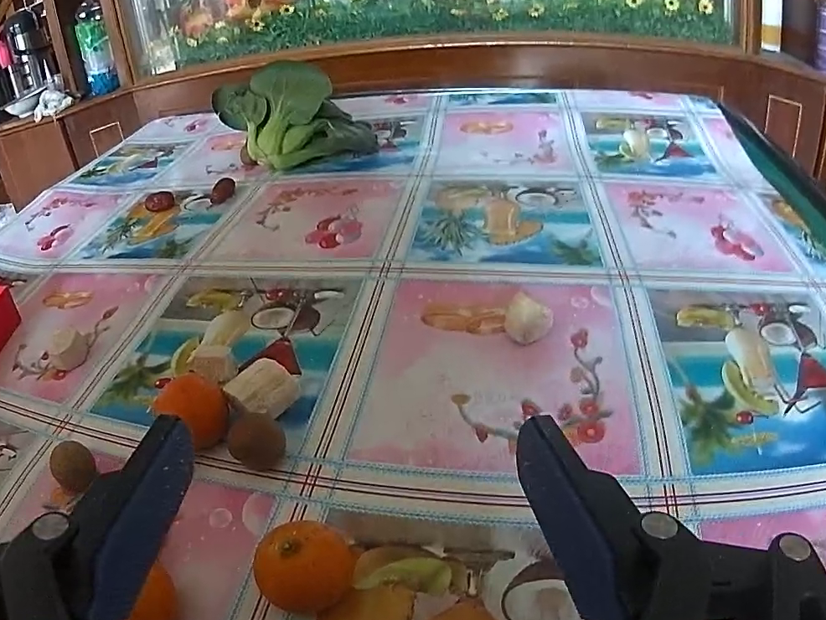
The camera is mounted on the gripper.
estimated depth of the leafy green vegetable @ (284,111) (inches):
18.0
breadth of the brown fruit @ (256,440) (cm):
2.3
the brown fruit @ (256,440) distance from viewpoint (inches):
7.7
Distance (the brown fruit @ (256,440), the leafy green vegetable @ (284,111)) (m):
0.345
